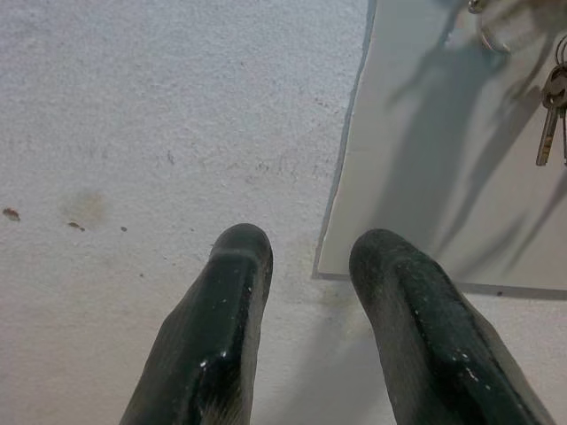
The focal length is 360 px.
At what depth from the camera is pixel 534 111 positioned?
0.649 feet

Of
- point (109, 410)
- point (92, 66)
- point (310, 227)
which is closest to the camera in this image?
point (92, 66)

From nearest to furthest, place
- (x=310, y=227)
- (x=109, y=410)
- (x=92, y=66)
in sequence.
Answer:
(x=92, y=66)
(x=310, y=227)
(x=109, y=410)

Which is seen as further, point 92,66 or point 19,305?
point 19,305

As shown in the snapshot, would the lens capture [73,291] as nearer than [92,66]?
No

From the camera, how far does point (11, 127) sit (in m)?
0.180

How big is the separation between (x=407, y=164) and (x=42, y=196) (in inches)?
8.04

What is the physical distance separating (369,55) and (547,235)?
0.173 meters

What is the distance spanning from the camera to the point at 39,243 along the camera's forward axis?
0.209 m

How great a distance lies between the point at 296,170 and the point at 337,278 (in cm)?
8.0

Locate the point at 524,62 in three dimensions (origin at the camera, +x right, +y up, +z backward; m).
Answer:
(0.121, 0.077, -0.185)

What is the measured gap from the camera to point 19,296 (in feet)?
0.731

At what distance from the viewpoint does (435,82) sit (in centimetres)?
18.6

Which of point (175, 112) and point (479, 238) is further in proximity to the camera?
point (479, 238)

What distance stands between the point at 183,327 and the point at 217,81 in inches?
5.70

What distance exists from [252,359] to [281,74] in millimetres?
146

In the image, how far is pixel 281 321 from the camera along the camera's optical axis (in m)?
0.247

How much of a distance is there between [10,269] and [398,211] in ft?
0.773

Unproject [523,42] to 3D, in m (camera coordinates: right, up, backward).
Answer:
(0.117, 0.085, -0.181)

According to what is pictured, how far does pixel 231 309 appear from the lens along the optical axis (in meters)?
0.063

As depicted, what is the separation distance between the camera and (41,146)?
0.185 metres

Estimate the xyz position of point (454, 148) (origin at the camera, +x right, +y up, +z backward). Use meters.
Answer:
(0.094, 0.036, -0.204)

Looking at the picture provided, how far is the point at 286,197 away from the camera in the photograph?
8.17 inches
